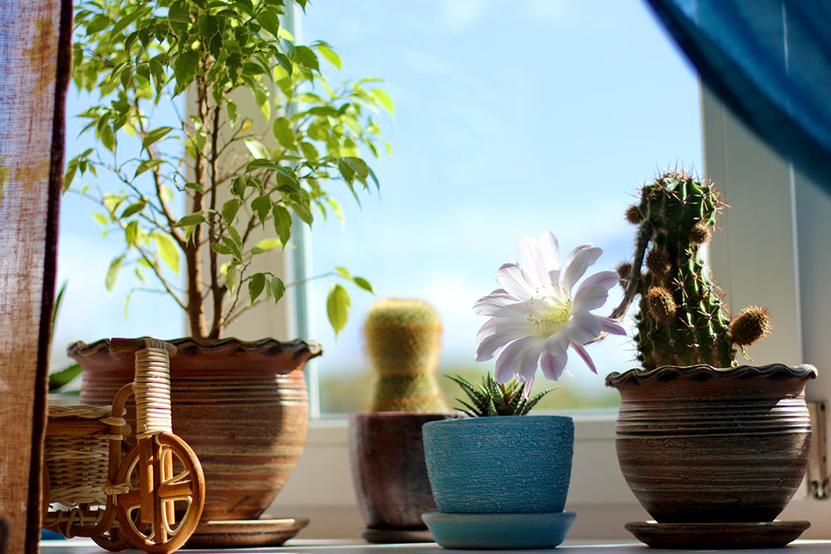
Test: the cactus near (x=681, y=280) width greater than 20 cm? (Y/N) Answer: N
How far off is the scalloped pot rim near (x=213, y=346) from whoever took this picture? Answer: About 103.4 cm from the camera.
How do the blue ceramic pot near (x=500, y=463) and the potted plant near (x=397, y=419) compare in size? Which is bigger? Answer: The potted plant wins.
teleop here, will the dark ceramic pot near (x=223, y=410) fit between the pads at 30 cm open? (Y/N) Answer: Y
